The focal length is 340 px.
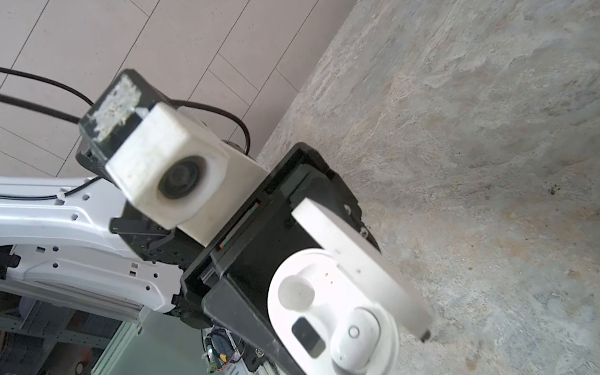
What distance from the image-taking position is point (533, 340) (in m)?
0.33

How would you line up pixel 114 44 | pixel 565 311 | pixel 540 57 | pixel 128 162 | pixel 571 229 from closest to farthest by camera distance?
pixel 128 162, pixel 565 311, pixel 571 229, pixel 540 57, pixel 114 44

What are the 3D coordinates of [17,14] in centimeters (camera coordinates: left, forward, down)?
(45.2, 54.6, -25.6)

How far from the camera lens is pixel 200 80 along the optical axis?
72.8cm

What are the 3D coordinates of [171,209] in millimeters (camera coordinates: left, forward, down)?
(48, 124, 8)

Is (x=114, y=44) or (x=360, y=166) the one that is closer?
(x=360, y=166)

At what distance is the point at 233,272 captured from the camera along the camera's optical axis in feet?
0.54

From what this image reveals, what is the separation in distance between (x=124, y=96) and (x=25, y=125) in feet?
2.10

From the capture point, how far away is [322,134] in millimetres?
662

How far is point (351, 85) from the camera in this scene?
66.9cm

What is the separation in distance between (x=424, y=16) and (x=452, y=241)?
0.39m

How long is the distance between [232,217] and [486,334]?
31.0 cm

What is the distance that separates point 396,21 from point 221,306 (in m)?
0.64

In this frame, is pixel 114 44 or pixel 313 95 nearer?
pixel 114 44

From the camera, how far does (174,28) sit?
67.1 centimetres

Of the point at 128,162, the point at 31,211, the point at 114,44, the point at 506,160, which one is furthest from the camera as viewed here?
the point at 114,44

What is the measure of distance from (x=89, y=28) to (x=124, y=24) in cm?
5.8

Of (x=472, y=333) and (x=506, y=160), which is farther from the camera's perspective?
(x=506, y=160)

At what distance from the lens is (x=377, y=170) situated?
53.8 cm

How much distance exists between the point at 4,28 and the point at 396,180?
2.139 feet

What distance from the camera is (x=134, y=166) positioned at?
4.37 inches

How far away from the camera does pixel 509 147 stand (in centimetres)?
42.8

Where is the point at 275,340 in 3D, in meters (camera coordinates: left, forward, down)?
(0.011, 0.138, 0.060)
